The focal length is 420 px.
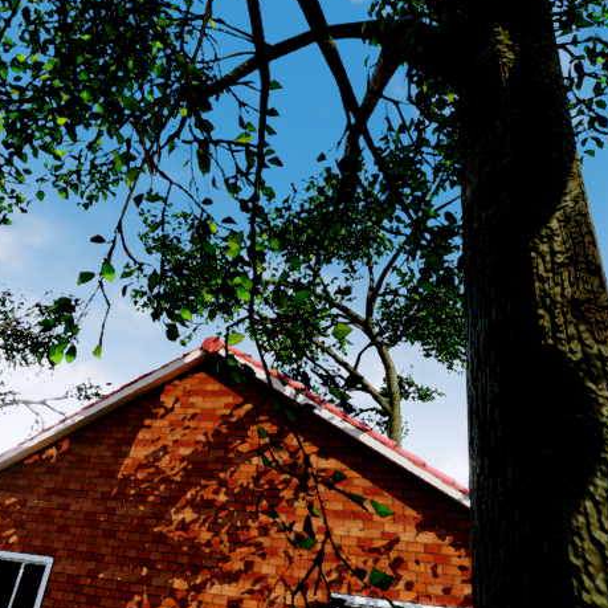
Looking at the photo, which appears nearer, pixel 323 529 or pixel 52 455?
pixel 323 529

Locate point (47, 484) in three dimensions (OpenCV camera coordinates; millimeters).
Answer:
(-5080, 3572, 8011)

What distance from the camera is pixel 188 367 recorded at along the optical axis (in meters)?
8.54

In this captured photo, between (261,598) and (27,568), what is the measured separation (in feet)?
14.7

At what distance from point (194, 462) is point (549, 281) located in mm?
6984

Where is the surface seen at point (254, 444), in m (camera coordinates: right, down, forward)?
(-0.91, 2.58, 7.58)

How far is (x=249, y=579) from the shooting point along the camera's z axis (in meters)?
6.52

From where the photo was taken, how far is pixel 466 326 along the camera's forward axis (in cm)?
270

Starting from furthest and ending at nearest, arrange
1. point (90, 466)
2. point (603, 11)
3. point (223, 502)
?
point (603, 11) → point (90, 466) → point (223, 502)

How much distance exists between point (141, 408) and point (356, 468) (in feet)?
14.7

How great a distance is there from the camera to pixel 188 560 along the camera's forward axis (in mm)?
6831

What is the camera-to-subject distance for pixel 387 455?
6.77m

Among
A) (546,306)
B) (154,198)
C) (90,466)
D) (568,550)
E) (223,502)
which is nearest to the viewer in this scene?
(568,550)

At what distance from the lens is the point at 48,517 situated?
7673 millimetres

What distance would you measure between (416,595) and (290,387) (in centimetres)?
386

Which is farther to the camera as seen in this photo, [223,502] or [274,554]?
[223,502]

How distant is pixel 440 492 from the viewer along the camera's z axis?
261 inches

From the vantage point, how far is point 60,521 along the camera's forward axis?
24.9 ft

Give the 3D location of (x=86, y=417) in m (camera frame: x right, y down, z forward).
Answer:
(-4.40, 2.32, 8.28)

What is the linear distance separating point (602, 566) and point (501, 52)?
3.15 m

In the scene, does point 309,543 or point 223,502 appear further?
point 223,502

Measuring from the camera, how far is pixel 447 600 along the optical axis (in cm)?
593

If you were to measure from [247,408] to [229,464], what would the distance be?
1.04 m
